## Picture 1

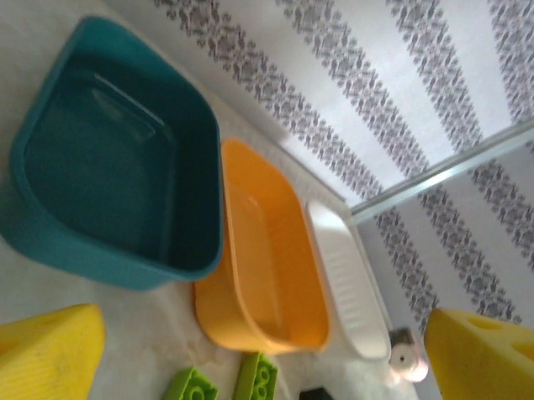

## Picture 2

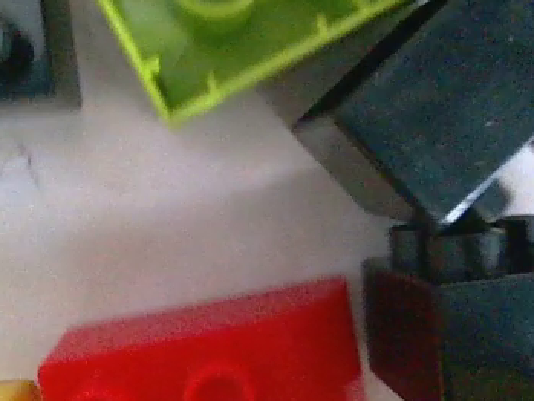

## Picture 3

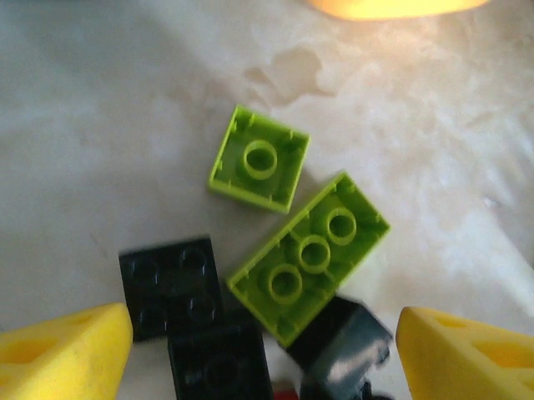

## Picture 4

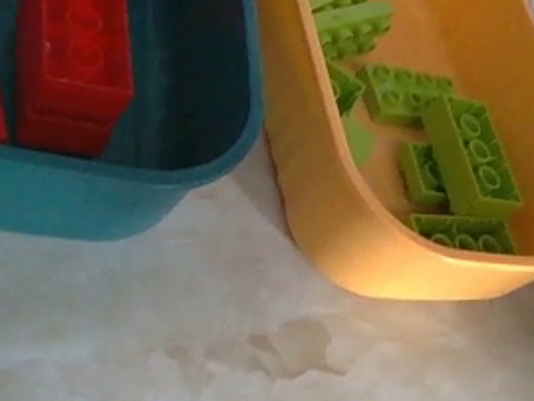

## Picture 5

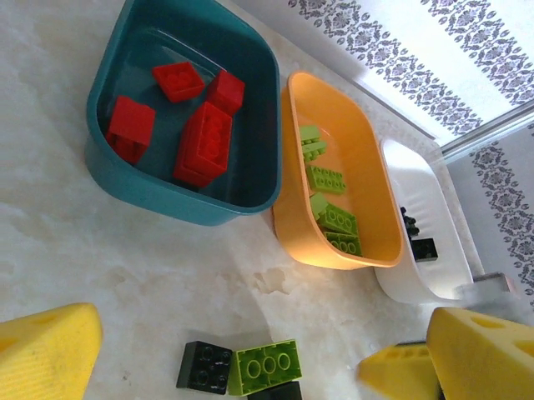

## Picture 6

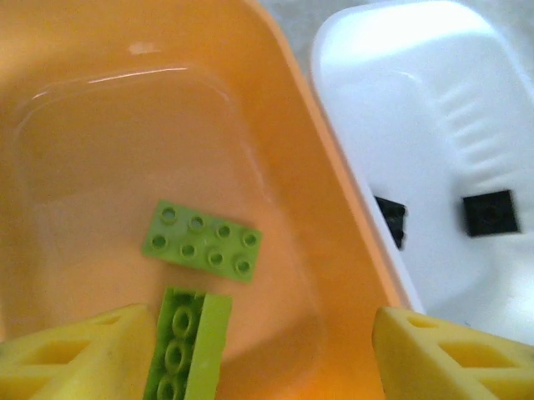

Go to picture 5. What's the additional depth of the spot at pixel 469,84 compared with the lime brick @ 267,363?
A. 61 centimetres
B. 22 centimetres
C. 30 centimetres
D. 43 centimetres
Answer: D
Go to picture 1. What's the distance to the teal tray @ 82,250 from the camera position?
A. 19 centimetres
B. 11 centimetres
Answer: A
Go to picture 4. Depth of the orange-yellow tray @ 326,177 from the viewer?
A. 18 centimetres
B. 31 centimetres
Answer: B
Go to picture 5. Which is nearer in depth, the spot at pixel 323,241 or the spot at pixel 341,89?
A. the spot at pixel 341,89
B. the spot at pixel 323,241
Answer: B
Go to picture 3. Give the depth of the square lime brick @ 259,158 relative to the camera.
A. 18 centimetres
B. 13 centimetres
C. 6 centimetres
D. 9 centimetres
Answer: B
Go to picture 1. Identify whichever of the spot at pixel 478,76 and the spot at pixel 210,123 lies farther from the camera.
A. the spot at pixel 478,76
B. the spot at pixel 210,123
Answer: A
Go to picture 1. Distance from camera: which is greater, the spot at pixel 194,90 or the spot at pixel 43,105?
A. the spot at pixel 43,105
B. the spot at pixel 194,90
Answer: B
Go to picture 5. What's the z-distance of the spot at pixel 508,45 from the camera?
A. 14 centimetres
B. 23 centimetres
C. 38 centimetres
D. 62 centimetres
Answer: D
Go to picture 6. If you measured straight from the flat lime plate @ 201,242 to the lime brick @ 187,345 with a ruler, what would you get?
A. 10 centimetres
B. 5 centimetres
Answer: B
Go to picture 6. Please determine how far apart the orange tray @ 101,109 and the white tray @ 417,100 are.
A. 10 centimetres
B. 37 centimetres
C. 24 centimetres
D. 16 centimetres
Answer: C
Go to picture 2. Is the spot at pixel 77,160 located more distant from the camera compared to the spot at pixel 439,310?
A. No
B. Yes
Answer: B
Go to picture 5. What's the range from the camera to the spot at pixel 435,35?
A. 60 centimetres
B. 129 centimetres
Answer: A
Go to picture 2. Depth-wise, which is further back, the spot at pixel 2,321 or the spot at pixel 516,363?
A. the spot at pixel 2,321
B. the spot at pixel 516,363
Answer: A
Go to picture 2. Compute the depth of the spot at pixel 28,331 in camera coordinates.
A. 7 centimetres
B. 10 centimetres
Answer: B
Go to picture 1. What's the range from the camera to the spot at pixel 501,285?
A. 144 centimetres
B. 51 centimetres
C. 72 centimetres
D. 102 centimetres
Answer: C
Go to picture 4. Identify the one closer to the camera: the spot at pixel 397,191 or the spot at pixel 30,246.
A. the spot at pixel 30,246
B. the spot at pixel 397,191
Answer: A
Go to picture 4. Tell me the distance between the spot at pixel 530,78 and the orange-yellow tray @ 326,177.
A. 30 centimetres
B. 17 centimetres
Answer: B
